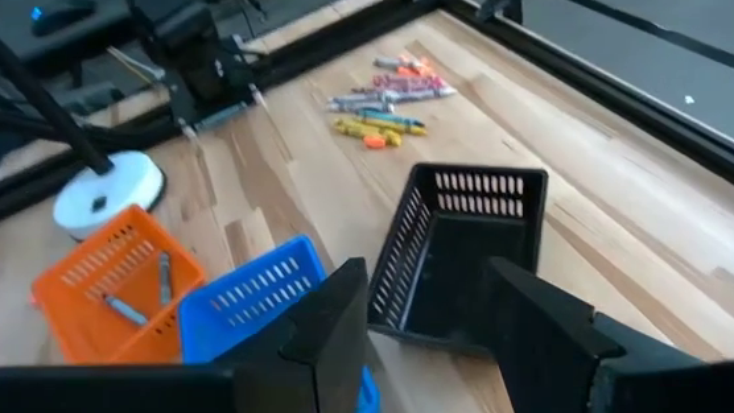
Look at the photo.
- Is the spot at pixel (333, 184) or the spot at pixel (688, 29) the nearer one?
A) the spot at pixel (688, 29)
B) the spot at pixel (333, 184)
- B
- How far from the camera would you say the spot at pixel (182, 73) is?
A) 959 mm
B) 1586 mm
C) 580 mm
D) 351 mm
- C
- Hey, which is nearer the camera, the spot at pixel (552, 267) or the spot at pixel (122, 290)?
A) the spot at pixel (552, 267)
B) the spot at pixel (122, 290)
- A
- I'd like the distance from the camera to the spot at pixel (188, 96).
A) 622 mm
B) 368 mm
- A
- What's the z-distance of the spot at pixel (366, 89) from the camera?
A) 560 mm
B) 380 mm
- A
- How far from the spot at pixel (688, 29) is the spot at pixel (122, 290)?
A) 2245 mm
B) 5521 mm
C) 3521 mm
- A
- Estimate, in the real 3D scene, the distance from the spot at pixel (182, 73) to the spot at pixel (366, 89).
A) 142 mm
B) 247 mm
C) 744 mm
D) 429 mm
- B
